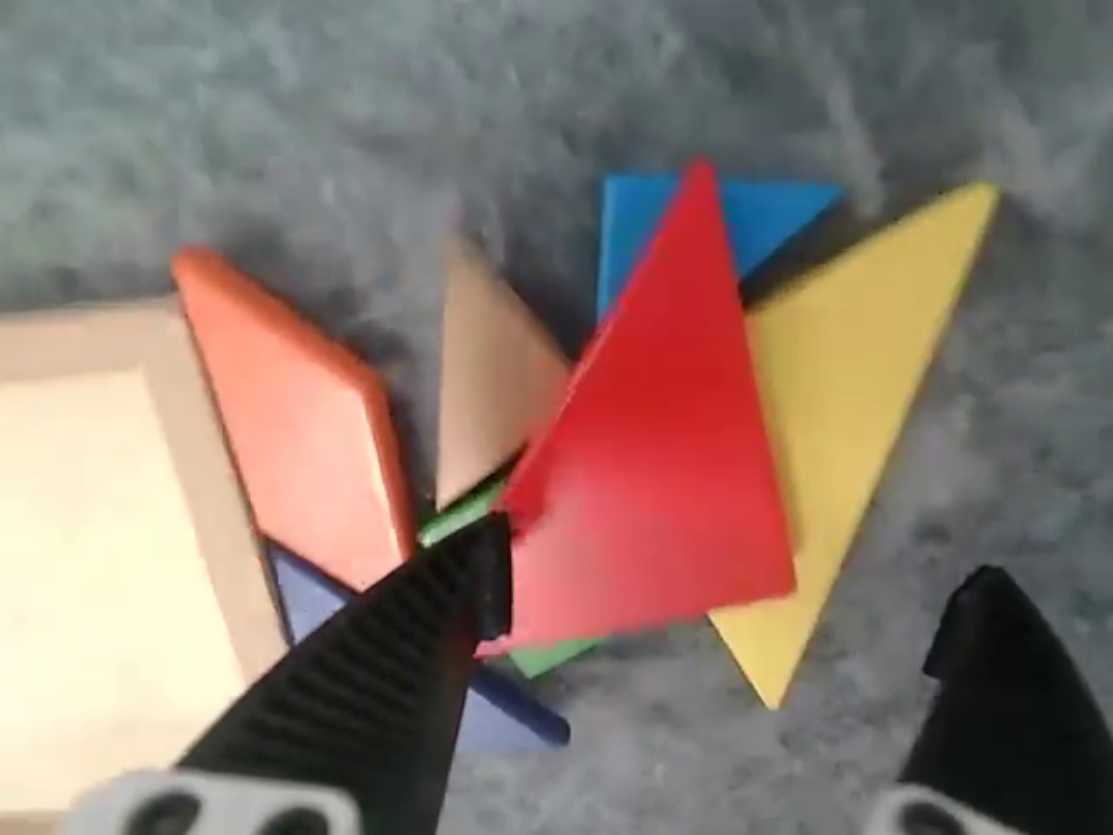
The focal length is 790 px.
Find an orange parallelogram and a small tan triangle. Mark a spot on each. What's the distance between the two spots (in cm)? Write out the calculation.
Orange parallelogram: pixel (296, 418), depth ≈ 13.4 cm
Small tan triangle: pixel (487, 359), depth ≈ 13.0 cm
Difference across the image ≈ 3.4 cm
Depth difference = 13.4 − 13.0 = 0.4 cm
Distance = √(difference across the image² + depth difference²) = √(3.4² + 0.4²) = 3.4 cm
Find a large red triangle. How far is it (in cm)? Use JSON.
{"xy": [654, 451], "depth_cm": 12.4}
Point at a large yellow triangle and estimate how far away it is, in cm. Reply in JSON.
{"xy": [853, 381], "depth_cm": 12.2}
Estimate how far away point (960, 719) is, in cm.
8.7
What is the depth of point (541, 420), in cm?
13.1
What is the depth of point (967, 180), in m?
0.117
